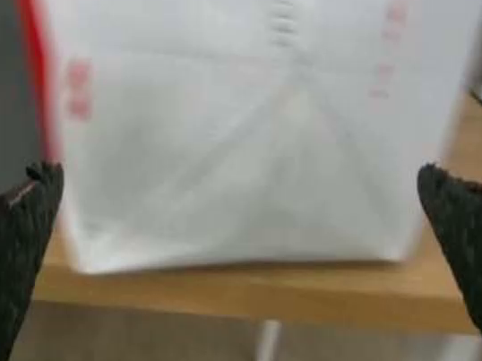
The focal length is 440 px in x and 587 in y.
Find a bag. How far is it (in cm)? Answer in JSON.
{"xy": [259, 22], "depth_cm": 19.8}
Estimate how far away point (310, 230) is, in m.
0.25
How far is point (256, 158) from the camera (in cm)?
22.4
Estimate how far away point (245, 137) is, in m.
0.22
